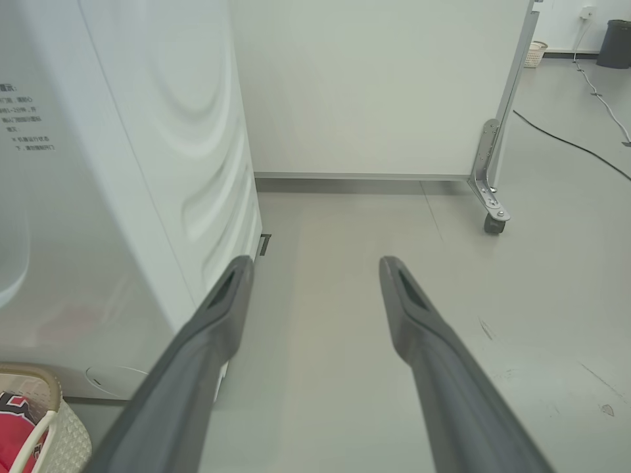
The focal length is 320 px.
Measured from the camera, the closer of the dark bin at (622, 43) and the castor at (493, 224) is the castor.
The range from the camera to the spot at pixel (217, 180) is 0.501 m.
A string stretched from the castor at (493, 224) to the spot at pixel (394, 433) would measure 0.584 m.
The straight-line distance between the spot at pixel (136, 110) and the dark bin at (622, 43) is 3.518 m.
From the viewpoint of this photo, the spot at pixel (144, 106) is 0.296 m away.
